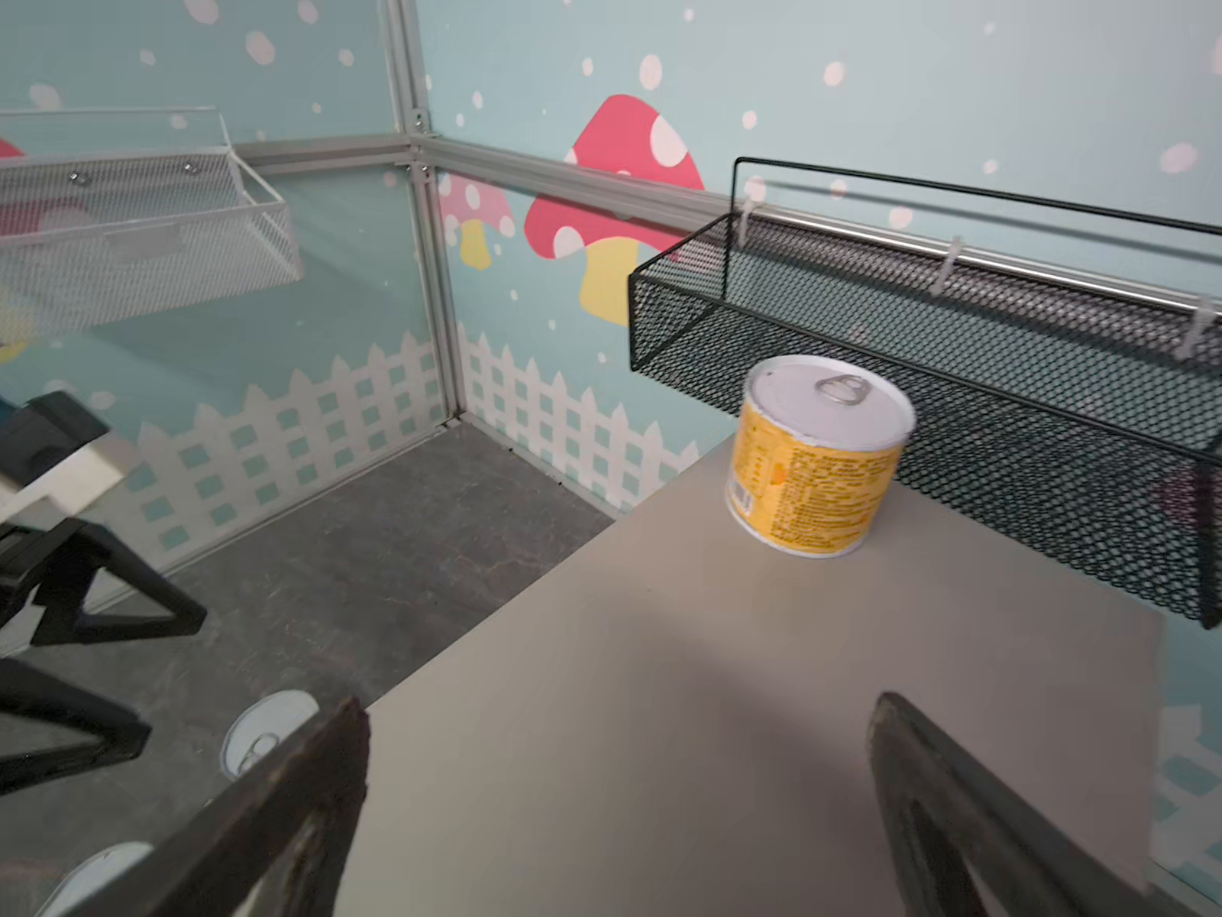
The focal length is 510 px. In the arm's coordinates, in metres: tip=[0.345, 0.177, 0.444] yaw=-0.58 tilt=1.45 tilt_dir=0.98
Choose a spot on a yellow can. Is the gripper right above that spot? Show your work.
Yellow can: pixel (825, 415)
Where the gripper would land: (589, 907)
Offset right in the image: about 0.097 m
Offset up in the image: about 0.145 m
Image right, in the arm's axes = (cos(yaw), sin(yaw)) = (cos(-0.58), sin(-0.58)) = (0.836, -0.548)
Image up, in the arm's axes = (-sin(yaw), cos(yaw)) = (0.548, 0.836)
Move = offset right * image right + offset up * image up = 0.097 * (0.836, -0.548) + 0.145 * (0.548, 0.836) = (0.161, 0.068) m
Goal = tip + move = (0.345, 0.177) + (0.161, 0.068) = (0.506, 0.245) m
Distance to move = sqrt(0.161^2 + 0.068^2) = 0.175 m
Lined up (within 0.02 m)? 0.175 >= 0.02, so no
